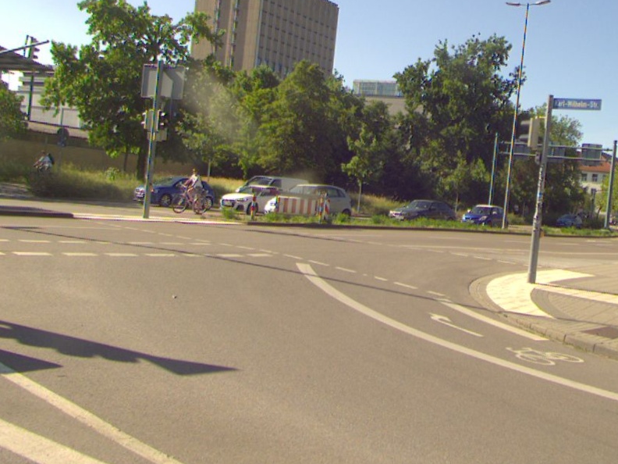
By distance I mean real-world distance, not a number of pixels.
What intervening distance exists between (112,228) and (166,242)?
346 centimetres

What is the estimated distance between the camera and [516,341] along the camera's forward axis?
9.44 metres

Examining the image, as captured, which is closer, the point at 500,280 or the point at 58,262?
the point at 58,262

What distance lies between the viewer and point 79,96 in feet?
164

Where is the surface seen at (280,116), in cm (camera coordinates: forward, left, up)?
(6688, 231, 965)

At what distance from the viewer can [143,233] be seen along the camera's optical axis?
59.4ft

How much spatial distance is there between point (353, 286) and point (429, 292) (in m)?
1.34

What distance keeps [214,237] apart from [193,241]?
185 cm

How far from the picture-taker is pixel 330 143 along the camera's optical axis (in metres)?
65.5

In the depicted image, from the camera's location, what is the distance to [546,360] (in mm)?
8572

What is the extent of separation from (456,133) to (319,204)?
52.3 m

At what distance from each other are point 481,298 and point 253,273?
3778 millimetres

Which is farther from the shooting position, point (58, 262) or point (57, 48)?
point (57, 48)

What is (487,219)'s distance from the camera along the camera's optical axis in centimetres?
4386

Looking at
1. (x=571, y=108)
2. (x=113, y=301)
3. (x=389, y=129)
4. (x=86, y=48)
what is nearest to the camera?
(x=113, y=301)

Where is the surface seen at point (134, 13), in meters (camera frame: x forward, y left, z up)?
(47.87, 10.50, 12.83)

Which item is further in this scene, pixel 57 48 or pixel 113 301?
pixel 57 48

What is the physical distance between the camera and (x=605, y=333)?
10.2 meters

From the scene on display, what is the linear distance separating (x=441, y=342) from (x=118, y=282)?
4.34m

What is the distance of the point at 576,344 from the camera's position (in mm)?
9625

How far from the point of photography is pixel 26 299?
859 cm

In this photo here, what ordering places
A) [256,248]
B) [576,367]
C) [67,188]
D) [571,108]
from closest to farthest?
[576,367] < [571,108] < [256,248] < [67,188]

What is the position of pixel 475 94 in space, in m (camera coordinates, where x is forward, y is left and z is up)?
(77.88, -17.32, 13.74)
